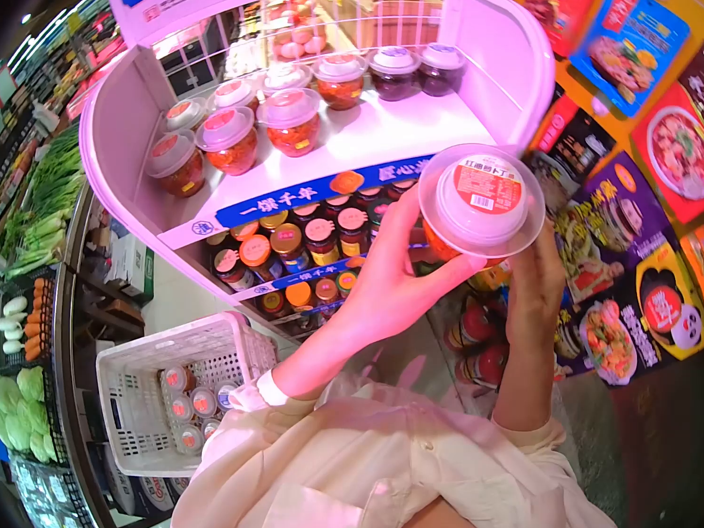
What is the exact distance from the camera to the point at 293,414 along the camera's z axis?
276mm

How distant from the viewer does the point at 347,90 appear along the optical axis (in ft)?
1.473

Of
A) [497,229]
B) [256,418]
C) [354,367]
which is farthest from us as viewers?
[354,367]

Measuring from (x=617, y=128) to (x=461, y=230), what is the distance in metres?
0.433

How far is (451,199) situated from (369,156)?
28.6 cm

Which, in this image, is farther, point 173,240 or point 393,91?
point 393,91

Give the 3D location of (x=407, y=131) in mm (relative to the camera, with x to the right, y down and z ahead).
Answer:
(93, -237, 471)

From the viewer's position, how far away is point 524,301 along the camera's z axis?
0.638 feet

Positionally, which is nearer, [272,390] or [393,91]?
[272,390]

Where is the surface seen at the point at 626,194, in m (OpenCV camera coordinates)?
(0.460, -0.127, 0.316)

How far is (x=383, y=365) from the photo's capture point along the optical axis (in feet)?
4.213

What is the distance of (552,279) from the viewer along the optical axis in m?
0.193

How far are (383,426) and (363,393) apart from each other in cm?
16.7

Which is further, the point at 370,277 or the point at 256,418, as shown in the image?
the point at 256,418

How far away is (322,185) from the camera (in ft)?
1.308

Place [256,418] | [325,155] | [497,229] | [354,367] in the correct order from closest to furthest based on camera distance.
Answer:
[497,229]
[256,418]
[325,155]
[354,367]

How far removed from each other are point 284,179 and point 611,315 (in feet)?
2.043

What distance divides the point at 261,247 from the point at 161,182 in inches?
9.26

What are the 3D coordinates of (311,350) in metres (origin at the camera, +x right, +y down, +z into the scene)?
(-0.036, 0.073, 0.240)

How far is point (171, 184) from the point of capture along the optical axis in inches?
15.39

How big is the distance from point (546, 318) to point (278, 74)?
76.0 centimetres

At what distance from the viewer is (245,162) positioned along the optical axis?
42.5 cm

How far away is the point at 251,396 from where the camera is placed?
27.2 cm
